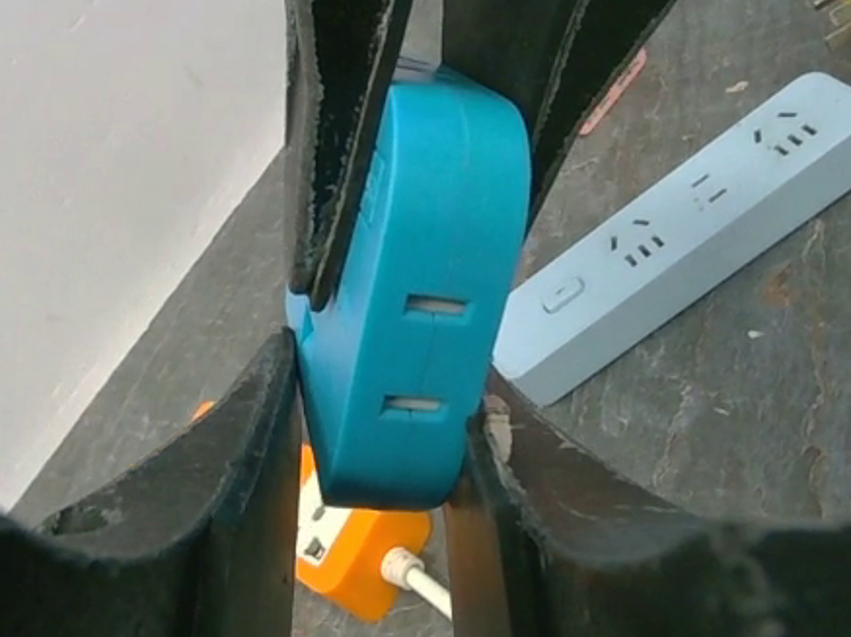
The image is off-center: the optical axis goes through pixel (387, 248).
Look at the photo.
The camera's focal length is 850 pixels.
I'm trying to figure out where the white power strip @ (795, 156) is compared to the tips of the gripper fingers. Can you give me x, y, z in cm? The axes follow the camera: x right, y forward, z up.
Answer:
15.5, 16.6, 5.3
